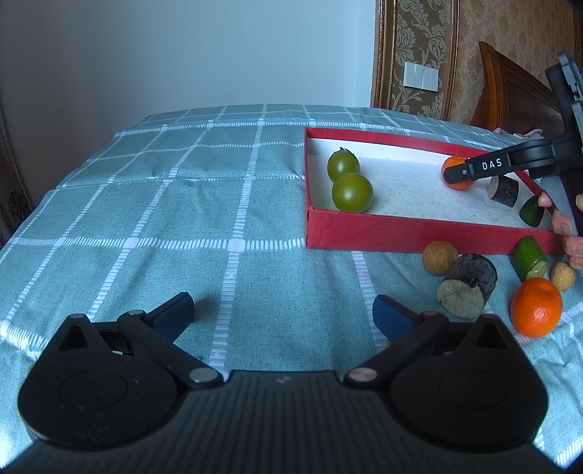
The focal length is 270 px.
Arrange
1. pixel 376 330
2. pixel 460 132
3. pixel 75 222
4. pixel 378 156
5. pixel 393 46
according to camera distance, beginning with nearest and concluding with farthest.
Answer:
pixel 376 330, pixel 75 222, pixel 378 156, pixel 460 132, pixel 393 46

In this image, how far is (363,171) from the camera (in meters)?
0.290

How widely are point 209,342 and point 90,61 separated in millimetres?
843

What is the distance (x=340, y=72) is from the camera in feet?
2.491

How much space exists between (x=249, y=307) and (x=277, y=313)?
17 millimetres

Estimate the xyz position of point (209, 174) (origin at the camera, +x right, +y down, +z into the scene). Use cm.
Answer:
(-8.1, -6.1, 28.7)

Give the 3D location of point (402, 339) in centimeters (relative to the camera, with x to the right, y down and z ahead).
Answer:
(3.8, 3.5, 7.6)

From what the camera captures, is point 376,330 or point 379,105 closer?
point 376,330

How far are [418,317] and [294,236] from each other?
12.2 centimetres

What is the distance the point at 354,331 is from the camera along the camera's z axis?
14.0cm

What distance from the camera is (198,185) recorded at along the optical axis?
0.870 feet

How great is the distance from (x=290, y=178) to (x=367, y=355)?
7.75 inches

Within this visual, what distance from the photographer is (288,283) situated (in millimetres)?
170

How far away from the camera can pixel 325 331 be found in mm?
141

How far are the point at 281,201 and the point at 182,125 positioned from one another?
312mm

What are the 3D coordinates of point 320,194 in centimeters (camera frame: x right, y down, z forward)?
(3.4, -3.3, 24.8)

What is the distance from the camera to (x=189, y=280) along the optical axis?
0.169 metres

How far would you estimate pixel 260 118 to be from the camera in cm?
44.5

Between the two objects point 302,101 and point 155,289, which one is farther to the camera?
point 302,101

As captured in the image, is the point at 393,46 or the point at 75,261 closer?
the point at 75,261

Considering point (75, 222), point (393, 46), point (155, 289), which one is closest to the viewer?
point (155, 289)

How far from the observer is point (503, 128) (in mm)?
865

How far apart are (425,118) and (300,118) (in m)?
0.359
